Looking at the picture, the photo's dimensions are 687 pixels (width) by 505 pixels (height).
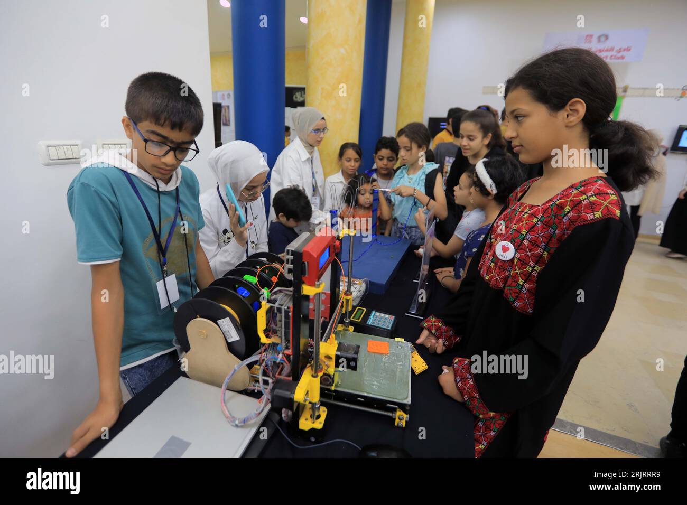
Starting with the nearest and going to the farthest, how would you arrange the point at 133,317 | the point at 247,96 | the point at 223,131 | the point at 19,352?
the point at 133,317
the point at 19,352
the point at 247,96
the point at 223,131

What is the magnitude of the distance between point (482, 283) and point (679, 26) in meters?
7.00

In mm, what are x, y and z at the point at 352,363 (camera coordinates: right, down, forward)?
(25, 316, 958)

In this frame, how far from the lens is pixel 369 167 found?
5422 mm

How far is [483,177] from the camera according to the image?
1.59m

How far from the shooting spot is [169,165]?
3.39 feet

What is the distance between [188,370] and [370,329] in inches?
24.1

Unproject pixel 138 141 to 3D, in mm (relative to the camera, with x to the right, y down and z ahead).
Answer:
(-615, -334, 1015)

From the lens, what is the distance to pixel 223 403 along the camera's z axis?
0.86 meters

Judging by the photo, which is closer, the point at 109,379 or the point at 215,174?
the point at 109,379

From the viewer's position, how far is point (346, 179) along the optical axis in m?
3.05

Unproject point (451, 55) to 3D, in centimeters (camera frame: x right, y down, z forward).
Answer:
(199, -364, 622)

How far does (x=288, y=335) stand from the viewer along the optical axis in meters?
0.86

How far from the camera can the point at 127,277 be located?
3.49 ft

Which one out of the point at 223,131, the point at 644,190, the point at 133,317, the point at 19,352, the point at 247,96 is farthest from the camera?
the point at 223,131

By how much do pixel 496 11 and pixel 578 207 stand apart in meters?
6.70

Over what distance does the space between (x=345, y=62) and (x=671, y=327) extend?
12.8 feet

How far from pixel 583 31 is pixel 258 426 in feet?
24.1

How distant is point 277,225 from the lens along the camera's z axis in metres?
2.08

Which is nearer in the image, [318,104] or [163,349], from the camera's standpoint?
[163,349]

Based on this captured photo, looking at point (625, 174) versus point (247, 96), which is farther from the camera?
point (247, 96)

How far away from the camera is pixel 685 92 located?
5188 millimetres

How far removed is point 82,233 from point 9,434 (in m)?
1.14
